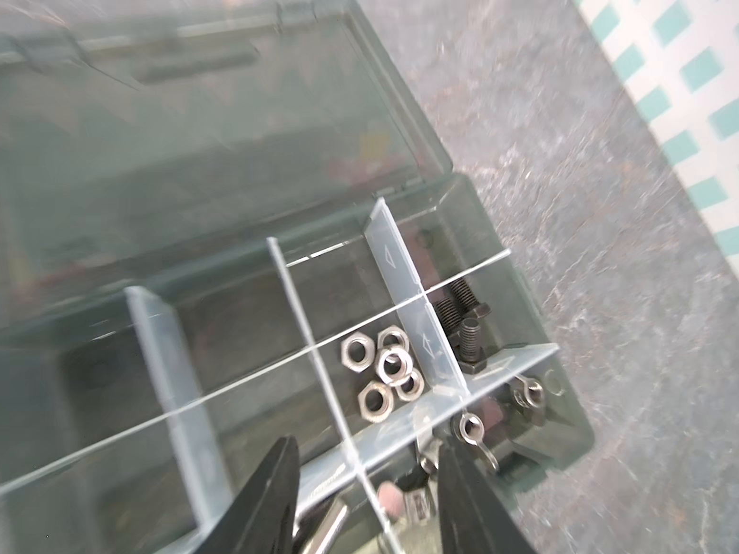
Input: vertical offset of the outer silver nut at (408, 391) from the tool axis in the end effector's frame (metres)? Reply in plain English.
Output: The gripper's vertical error to the outer silver nut at (408, 391), expressed in its own frame, is 0.084 m down.
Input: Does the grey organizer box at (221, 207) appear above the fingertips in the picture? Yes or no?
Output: Yes.
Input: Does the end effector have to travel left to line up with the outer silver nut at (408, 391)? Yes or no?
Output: no
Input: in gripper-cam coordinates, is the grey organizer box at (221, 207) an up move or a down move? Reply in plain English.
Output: Shift up, then it points at the grey organizer box.
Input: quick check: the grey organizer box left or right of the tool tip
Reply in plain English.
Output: I'd say left.
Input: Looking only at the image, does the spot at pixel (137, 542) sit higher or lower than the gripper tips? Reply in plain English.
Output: The spot at pixel (137, 542) is lower in the image.
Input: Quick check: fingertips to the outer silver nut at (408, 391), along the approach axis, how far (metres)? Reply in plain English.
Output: 0.109 m or so.
